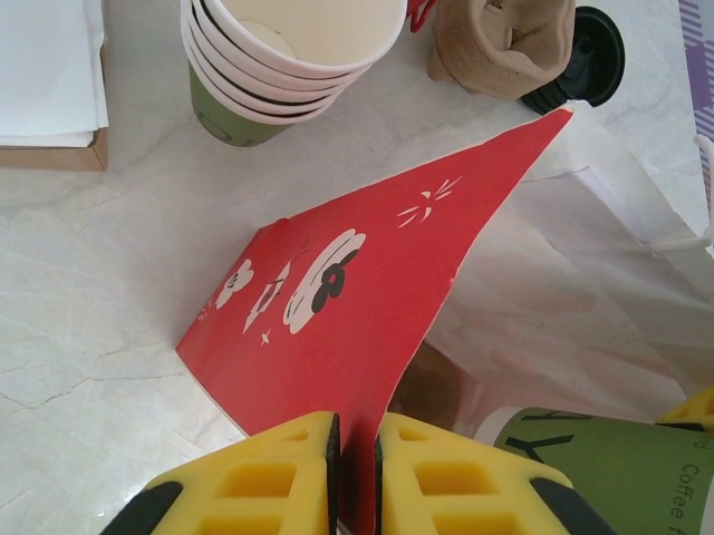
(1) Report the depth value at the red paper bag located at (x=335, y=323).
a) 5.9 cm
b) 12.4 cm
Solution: b
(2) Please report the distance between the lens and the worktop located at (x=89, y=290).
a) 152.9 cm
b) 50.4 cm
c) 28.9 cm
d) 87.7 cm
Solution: c
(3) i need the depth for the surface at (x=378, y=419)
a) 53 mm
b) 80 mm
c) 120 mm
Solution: b
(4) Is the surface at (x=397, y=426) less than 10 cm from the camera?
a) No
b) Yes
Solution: b
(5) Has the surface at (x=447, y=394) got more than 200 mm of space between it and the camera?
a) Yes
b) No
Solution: a
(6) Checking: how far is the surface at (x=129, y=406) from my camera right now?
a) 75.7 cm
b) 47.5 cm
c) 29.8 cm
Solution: c
